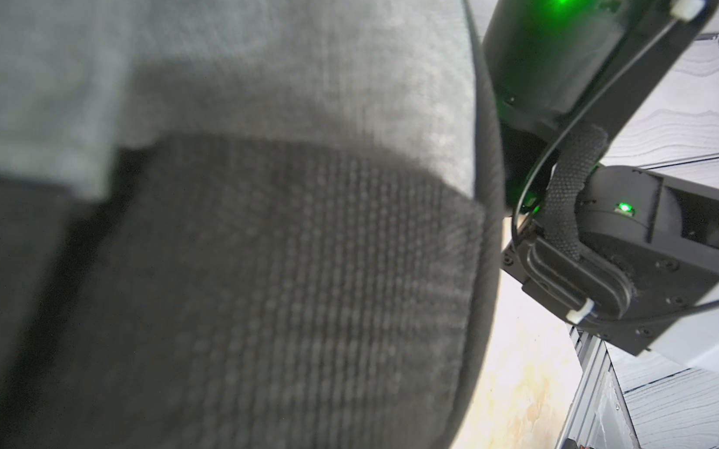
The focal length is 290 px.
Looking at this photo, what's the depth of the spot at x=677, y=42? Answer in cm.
8.3 centimetres.
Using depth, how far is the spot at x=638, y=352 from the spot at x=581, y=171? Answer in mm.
86 millimetres.
